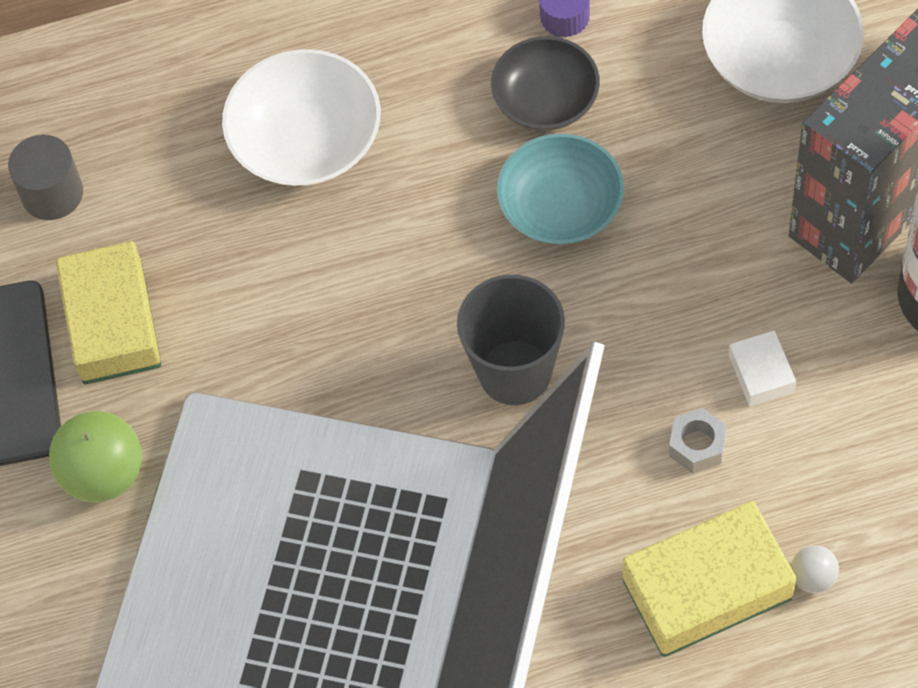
dist the cup at column 512, row 336 to the bowl at column 301, row 117, in metres? Use a full sentence.
The distance separating the cup at column 512, row 336 and the bowl at column 301, row 117 is roughly 0.26 m.
Based on this photo, what's the distance between the sponge at column 708, row 579 and the block at column 762, row 368, in metres? Use a full sentence.
In the real scene, the sponge at column 708, row 579 and the block at column 762, row 368 are separated by 0.18 m, point to point.
Depth estimate for the block at column 762, row 368, please. In metres, please. Use a full sentence.
Measured from the camera, the block at column 762, row 368 is 1.87 m away.
What is the distance between the camera and the bowl at column 301, row 117, in metres? Use a full sentence.
From the viewpoint of this photo, the bowl at column 301, row 117 is 2.01 m away.
